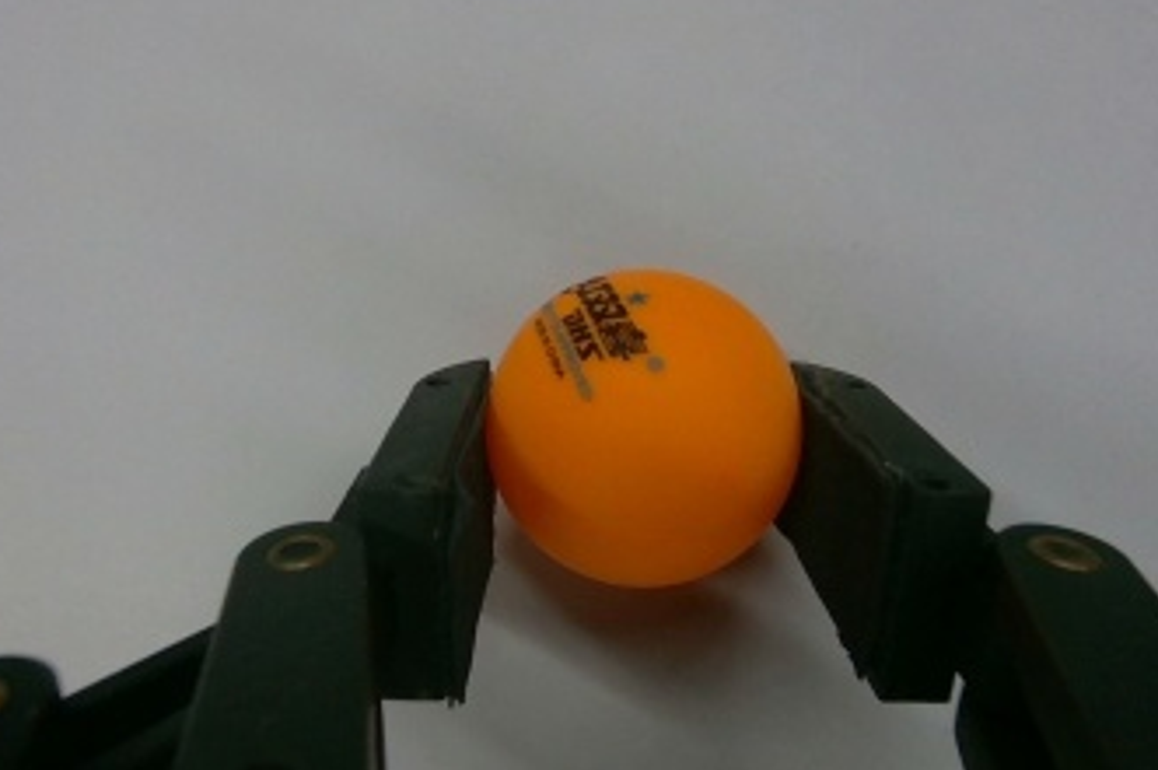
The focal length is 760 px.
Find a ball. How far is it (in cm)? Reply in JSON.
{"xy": [645, 421], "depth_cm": 7.0}
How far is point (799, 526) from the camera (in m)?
0.09
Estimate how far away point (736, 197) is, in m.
0.14
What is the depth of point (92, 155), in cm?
13.7
